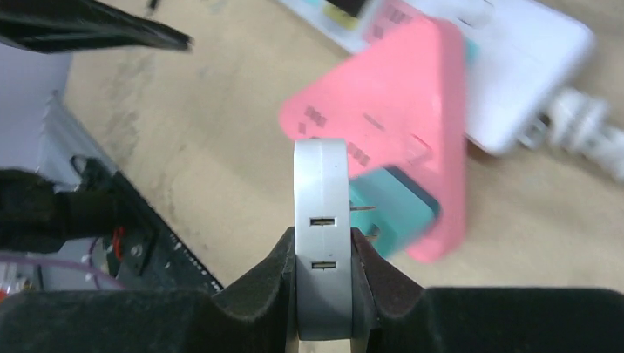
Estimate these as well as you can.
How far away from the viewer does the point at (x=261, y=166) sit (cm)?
35.7
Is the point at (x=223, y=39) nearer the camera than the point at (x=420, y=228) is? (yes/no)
No.
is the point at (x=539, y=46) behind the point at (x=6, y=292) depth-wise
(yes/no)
No.
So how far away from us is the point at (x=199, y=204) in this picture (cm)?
41.6
